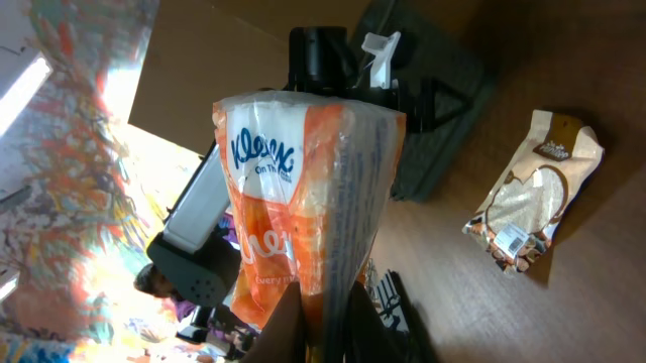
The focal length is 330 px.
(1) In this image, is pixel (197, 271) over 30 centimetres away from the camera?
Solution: yes
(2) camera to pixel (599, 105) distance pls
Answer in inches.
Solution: Its depth is about 17.5 inches.
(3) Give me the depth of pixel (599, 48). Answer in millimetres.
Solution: That's 479 millimetres.
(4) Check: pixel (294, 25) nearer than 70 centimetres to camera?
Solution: no
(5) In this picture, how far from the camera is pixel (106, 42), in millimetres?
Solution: Pixel (106, 42) sits about 2325 millimetres away.
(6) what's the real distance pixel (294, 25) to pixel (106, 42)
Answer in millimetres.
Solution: Somewhere around 2113 millimetres.
